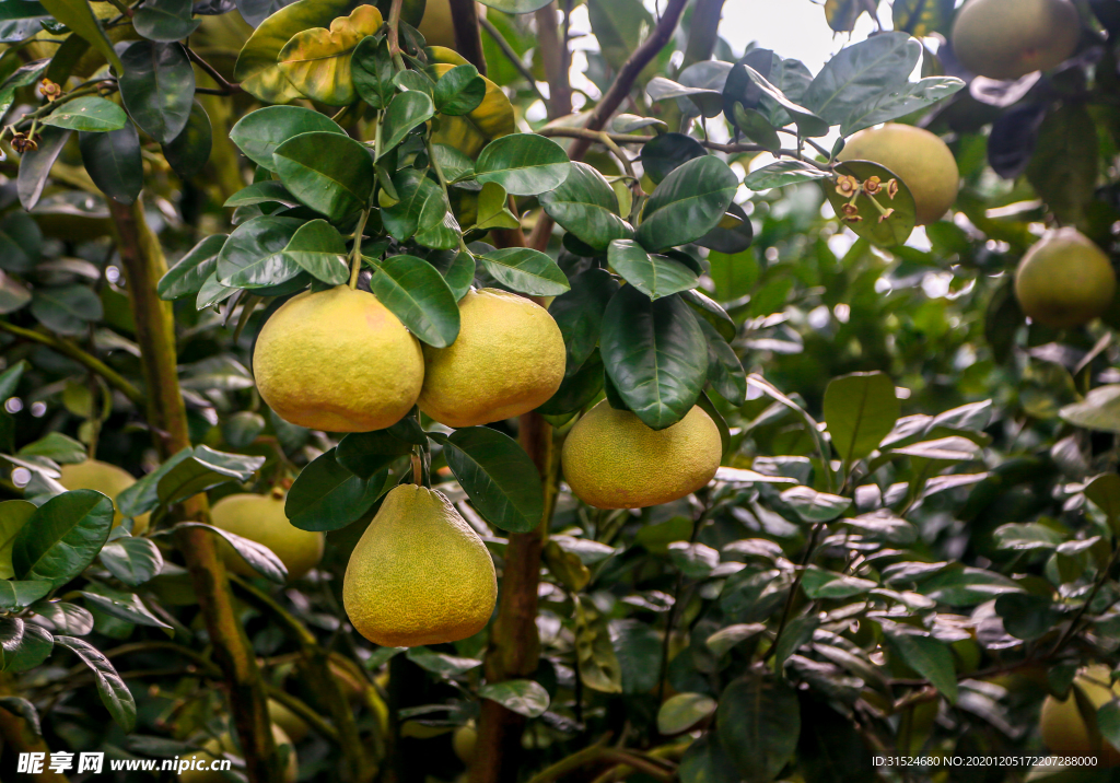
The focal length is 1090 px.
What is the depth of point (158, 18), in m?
1.144
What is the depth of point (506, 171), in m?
0.981
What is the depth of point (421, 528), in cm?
102.4
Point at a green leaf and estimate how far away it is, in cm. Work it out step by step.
Pixel: (654, 355)
Endpoints: (630, 285), (675, 422)
Size in pixels = sqrt((675 - 630)**2 + (422 - 285)**2) = 144 px
Physical size ~ 13.6 cm
Distance = focal length * physical size / size in pixels = 1090 * 13.6 / 144 = 102.9 cm
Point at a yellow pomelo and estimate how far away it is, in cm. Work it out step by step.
Pixel: (338, 362)
Endpoints: (258, 347), (421, 380)
Size in pixels = sqrt((421 - 258)**2 + (380 - 347)**2) = 166 px
Physical size ~ 13.3 cm
Distance = focal length * physical size / size in pixels = 1090 * 13.3 / 166 = 87.3 cm
